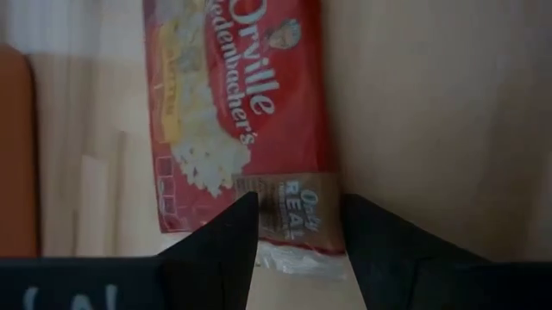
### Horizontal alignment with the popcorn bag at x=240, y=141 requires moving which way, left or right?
left

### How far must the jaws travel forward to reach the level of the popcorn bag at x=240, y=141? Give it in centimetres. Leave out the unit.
1.9

